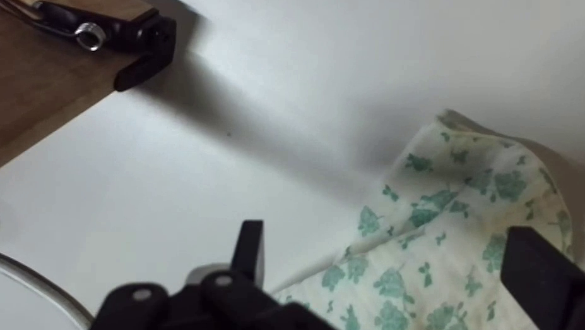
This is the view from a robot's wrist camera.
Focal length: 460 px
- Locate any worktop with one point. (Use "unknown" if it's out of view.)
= column 305, row 40
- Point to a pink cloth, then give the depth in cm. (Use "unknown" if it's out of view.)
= unknown
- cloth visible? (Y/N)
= Y.
